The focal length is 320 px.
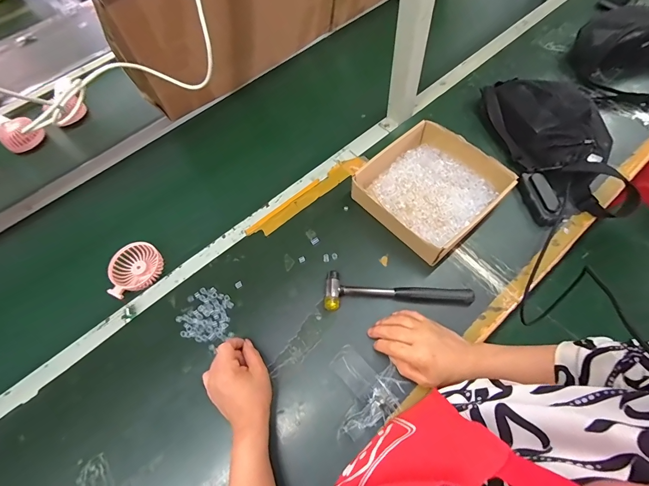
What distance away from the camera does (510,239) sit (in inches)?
22.11

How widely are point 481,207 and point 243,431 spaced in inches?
20.01

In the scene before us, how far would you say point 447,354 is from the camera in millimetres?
432

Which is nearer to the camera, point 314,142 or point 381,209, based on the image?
point 381,209

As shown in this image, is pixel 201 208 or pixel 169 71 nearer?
pixel 169 71

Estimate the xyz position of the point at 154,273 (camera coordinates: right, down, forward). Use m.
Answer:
(-0.312, 0.056, 0.586)

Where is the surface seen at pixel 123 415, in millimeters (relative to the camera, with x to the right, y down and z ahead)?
(-290, 250, 462)

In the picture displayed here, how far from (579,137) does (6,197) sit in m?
1.28

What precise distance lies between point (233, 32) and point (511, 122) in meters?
0.60

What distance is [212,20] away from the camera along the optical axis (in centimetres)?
62.0

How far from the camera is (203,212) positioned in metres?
0.74

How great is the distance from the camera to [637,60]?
0.70 metres

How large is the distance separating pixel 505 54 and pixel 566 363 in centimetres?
71.0

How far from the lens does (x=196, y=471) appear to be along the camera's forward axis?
0.44 metres

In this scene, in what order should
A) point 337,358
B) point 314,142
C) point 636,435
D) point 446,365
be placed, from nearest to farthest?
point 636,435, point 446,365, point 337,358, point 314,142

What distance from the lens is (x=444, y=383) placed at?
0.43 metres

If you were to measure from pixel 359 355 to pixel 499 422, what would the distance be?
229 mm

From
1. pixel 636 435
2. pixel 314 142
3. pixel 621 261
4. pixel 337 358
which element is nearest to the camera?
pixel 636 435

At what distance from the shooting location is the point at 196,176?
74.1cm

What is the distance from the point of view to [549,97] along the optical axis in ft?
2.05

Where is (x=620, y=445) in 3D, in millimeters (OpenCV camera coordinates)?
(196, 134, 211)

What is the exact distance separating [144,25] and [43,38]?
30.53 inches
